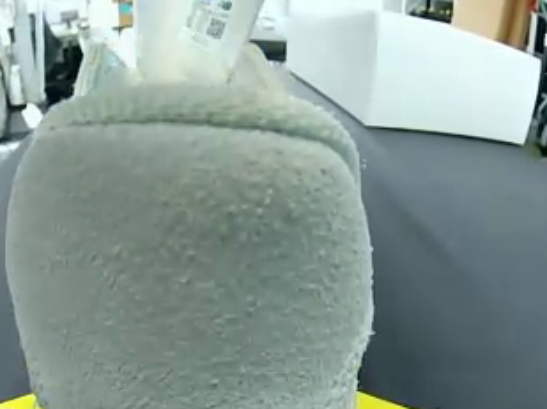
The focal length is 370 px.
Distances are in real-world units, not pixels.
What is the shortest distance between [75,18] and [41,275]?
188.29 inches

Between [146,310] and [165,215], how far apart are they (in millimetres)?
15

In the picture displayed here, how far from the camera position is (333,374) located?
6.2cm

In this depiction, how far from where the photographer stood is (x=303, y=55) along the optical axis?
638mm

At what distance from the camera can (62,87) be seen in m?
2.095

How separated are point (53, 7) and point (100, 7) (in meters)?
0.645

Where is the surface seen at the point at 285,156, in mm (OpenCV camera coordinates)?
(2, -7, 57)

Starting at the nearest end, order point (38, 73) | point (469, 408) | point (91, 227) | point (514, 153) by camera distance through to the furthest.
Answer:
point (91, 227) → point (469, 408) → point (514, 153) → point (38, 73)

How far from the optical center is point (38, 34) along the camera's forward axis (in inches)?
66.31

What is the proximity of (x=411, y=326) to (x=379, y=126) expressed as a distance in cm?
32.0

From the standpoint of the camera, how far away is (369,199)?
0.277 meters

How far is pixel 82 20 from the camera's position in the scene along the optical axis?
12.007ft

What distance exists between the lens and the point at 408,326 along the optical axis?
0.168 meters

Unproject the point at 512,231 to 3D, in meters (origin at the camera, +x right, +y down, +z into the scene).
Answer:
(0.199, 0.013, 0.263)

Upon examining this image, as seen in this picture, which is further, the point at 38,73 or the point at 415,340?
the point at 38,73

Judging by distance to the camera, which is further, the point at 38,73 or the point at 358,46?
the point at 38,73

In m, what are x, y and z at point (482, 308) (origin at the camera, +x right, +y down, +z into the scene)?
(0.121, 0.053, 0.183)

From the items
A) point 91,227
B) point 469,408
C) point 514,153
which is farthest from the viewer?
point 514,153

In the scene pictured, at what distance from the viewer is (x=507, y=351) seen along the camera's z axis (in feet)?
0.512

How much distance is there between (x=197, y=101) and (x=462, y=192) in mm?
316

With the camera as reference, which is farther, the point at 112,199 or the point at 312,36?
the point at 312,36

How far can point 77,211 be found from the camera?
5.0cm

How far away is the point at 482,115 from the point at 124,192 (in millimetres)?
537
